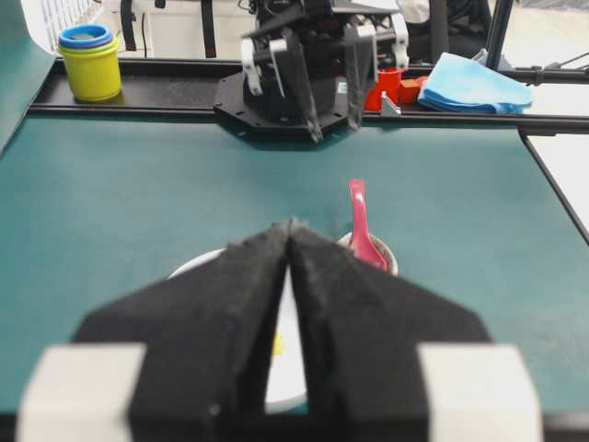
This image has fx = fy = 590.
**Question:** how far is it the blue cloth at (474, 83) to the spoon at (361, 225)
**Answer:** 41.8 centimeters

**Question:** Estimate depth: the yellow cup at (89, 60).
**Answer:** 75.3 centimeters

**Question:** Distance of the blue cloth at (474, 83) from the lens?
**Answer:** 82.6 centimeters

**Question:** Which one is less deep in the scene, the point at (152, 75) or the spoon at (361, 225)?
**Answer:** The spoon at (361, 225)

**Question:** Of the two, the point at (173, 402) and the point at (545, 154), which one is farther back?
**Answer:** The point at (545, 154)

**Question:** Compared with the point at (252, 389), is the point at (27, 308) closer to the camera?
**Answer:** No

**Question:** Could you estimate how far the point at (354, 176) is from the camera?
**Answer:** 64.9 centimeters

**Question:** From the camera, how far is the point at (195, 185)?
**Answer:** 62.9 centimeters

